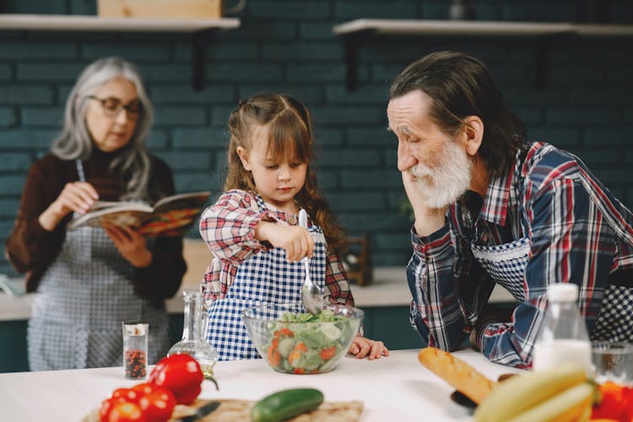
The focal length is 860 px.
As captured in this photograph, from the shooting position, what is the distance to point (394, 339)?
338 centimetres

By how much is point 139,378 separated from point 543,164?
0.99 m

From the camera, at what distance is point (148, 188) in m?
3.32

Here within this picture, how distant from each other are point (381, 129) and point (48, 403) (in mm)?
2566

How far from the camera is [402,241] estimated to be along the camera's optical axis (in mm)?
3949

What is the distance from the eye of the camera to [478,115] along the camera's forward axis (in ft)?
6.70

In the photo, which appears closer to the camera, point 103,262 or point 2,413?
point 2,413

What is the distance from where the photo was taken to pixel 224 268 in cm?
219

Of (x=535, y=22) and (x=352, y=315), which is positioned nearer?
(x=352, y=315)

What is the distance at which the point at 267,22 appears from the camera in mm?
3775

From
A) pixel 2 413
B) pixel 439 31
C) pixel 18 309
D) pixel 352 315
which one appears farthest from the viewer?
pixel 439 31

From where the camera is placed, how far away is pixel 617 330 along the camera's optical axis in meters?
1.98

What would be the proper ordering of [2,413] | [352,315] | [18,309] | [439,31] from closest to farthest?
[2,413] < [352,315] < [18,309] < [439,31]

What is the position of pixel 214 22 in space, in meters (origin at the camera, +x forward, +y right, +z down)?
(3.36, -0.40, -0.73)

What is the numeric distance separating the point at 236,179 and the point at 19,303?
4.27 feet

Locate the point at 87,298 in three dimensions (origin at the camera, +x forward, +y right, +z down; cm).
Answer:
(309, -82, 31)

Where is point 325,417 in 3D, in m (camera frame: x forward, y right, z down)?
(1.44, 0.01, 0.34)

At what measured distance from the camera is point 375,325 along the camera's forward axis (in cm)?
336

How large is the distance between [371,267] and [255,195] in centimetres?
134

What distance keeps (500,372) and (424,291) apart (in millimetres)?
333

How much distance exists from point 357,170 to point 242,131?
1.74 meters

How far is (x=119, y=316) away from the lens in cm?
312
